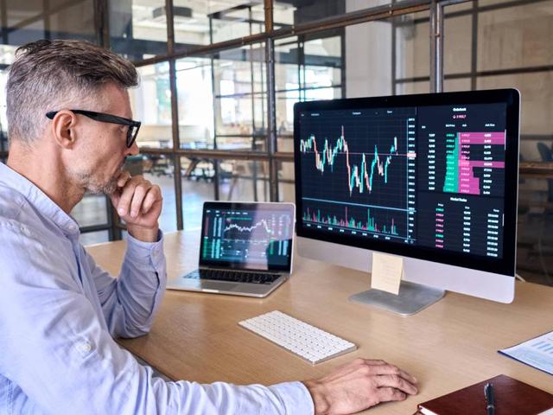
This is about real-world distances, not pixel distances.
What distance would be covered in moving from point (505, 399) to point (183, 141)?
242cm

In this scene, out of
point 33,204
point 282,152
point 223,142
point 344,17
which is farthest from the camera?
point 223,142

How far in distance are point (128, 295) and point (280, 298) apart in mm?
403

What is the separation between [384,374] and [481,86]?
176cm

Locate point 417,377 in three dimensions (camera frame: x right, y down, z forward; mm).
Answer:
(261, 314, 1053)

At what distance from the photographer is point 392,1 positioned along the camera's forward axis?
5.92ft

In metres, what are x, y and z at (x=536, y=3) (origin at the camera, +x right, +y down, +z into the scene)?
(1.26, -0.99, 2.76)

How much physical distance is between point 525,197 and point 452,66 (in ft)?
1.89

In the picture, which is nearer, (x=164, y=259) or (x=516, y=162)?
(x=516, y=162)

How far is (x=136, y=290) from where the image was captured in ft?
4.46

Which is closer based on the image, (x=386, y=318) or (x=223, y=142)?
(x=386, y=318)

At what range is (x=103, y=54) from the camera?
105 cm

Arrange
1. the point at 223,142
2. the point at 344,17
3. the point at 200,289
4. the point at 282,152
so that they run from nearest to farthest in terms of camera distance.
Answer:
the point at 200,289
the point at 344,17
the point at 282,152
the point at 223,142

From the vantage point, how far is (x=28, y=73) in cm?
100

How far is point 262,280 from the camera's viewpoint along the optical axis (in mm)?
1648

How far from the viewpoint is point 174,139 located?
3.13 meters

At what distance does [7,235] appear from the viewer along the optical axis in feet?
2.82

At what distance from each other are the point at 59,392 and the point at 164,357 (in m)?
0.41

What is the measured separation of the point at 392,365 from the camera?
41.1 inches

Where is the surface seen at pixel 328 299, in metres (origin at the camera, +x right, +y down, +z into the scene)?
(0.14, 0.24, 1.51)

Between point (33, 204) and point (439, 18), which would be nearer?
point (33, 204)

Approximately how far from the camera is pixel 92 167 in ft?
3.50

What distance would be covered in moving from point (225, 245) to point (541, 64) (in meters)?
1.79
